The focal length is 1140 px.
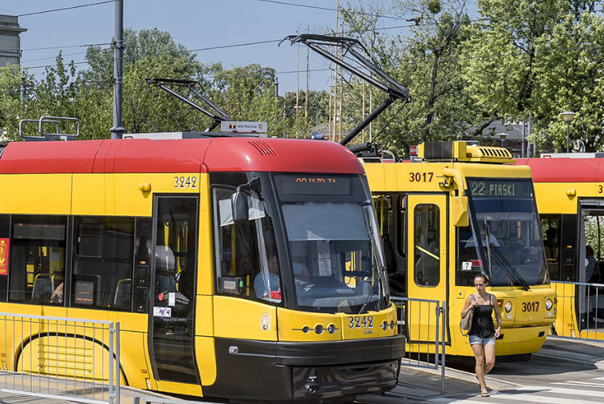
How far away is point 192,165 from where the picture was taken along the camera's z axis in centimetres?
1393

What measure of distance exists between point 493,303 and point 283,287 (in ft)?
12.3

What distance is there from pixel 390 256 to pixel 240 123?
3.78 m

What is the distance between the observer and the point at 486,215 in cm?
1752

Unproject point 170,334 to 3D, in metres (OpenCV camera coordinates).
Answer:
(-1.61, 1.62, 13.87)

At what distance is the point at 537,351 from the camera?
18.2 meters

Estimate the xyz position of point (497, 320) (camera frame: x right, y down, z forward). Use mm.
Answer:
(2695, 1639, 15622)

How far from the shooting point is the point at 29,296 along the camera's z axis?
15.6m

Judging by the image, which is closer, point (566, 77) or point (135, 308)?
point (135, 308)

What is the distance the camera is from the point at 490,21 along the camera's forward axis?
4841 cm

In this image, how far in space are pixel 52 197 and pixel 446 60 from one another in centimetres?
3217

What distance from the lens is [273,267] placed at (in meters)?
13.1

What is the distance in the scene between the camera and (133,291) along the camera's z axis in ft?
47.1

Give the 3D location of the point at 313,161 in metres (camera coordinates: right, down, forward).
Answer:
(0.14, -0.50, 13.93)

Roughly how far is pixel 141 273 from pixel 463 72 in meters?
34.6

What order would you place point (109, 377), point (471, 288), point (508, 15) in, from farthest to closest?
point (508, 15) > point (471, 288) > point (109, 377)

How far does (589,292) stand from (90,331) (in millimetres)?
10241

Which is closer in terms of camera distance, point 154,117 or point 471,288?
point 471,288

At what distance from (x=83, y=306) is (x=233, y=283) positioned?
8.72 feet

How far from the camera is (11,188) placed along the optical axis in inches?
632

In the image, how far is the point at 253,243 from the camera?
13241 millimetres

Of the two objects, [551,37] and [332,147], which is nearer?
[332,147]

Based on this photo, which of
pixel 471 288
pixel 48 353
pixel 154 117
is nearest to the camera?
pixel 48 353
